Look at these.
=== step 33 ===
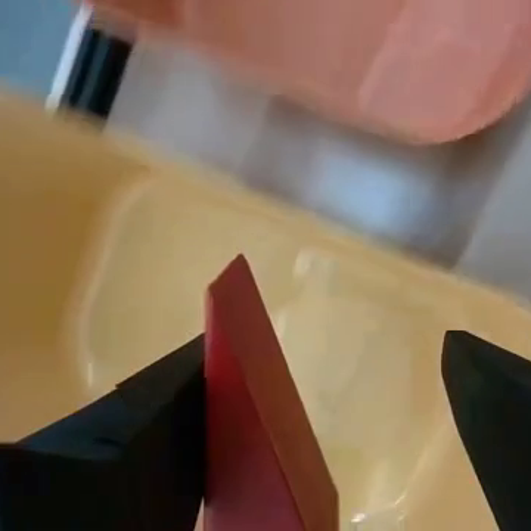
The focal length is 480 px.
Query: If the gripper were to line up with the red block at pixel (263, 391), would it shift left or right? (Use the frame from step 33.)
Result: Left.
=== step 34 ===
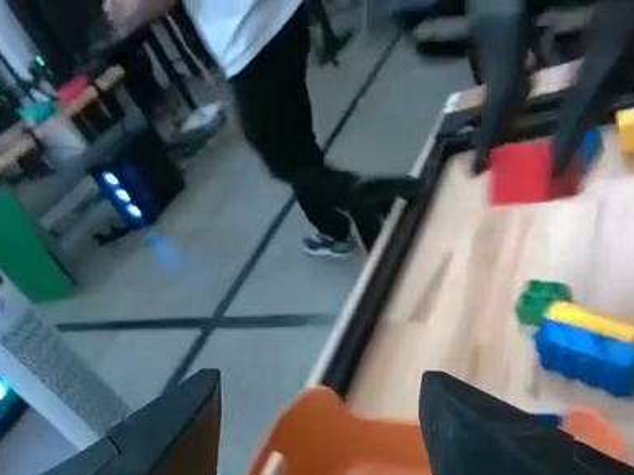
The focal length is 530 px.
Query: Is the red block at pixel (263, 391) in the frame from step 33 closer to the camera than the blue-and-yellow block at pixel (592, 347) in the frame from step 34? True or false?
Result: True.
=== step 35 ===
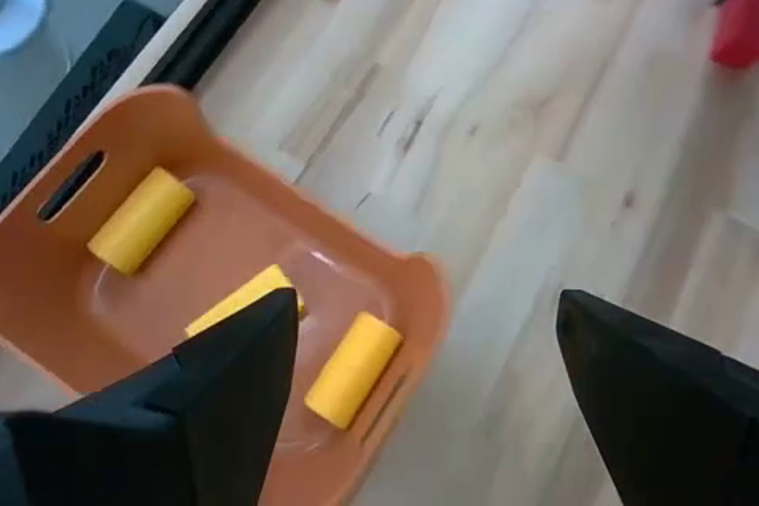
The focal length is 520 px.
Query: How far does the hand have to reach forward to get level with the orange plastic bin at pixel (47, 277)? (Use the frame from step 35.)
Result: 15.0 centimetres.
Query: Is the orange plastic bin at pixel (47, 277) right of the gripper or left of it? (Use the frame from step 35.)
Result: Left.
